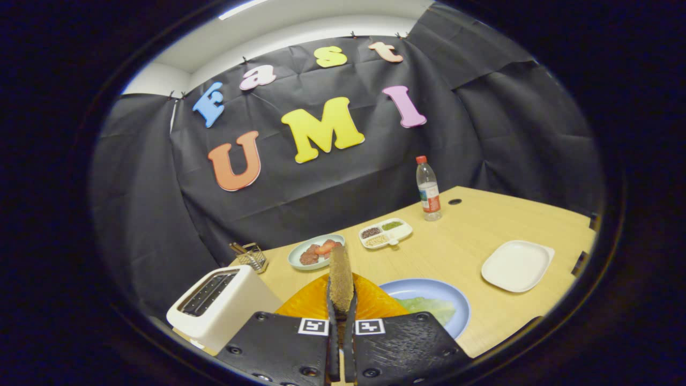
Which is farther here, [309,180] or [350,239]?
[309,180]

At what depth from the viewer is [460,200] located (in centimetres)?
57.1

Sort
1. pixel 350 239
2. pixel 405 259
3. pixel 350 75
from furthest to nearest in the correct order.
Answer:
pixel 350 75
pixel 350 239
pixel 405 259

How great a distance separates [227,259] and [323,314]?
100.9cm

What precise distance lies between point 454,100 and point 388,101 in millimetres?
470

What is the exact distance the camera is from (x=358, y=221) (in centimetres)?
86.2

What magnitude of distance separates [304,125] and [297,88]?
0.912 feet

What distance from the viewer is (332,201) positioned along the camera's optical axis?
0.84m

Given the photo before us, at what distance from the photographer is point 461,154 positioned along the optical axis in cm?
84.4

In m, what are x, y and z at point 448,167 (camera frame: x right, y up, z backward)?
(0.579, 0.188, -0.866)

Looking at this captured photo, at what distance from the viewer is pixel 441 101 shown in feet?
2.58

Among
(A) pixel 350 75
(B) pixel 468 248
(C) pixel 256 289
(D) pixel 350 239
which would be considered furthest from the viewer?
(A) pixel 350 75

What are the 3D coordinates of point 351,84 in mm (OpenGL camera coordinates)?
(18, 709, -770)

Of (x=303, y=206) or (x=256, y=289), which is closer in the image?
(x=256, y=289)

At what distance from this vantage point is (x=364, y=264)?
411 millimetres

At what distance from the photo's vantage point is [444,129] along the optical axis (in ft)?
2.71

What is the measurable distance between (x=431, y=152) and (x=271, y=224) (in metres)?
0.96

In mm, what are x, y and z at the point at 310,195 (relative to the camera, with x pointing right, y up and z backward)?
(-183, 0, -821)

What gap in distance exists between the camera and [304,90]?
2.452 ft

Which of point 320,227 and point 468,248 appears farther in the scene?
point 320,227

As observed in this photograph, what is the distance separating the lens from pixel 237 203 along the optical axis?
758 mm

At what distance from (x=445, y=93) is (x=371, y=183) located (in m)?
0.84

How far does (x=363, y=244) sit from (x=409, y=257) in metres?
0.19
